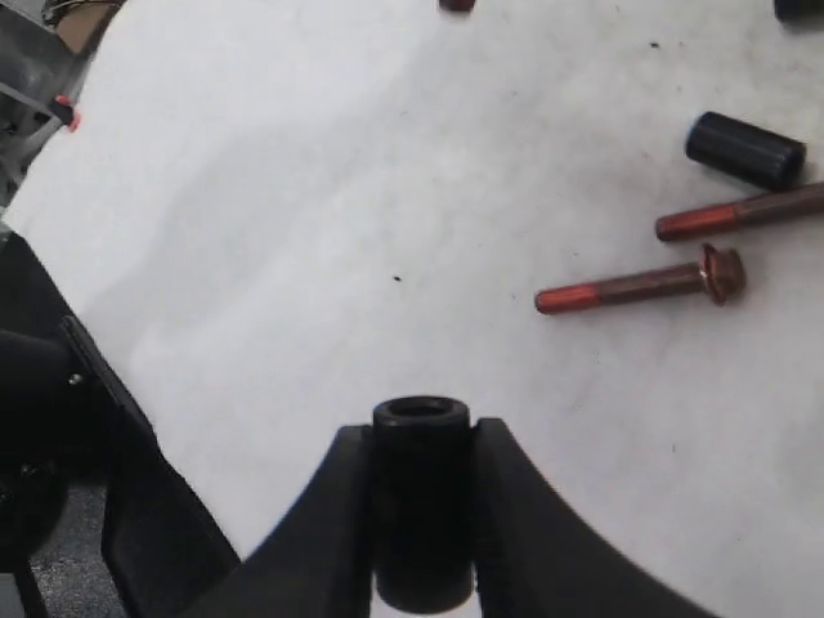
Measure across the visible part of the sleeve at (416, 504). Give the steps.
Actual size ≈ 1.5 cm
Opposite edges: (378, 505), (468, 504)
Size in the image = √((468 − 378)² + (505 − 504)²) = 90 px
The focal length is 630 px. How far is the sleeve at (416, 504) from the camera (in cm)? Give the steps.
Distance = focal length × actual size ÷ size in the image = 630 × 1.5 ÷ 90 = 10.5 cm
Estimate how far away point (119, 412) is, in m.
0.401
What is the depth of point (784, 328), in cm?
20.3
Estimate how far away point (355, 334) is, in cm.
31.1
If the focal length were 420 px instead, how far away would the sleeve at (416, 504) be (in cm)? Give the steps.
Distance = focal length × actual size ÷ size in the image = 420 × 1.5 ÷ 90 = 7.0 cm
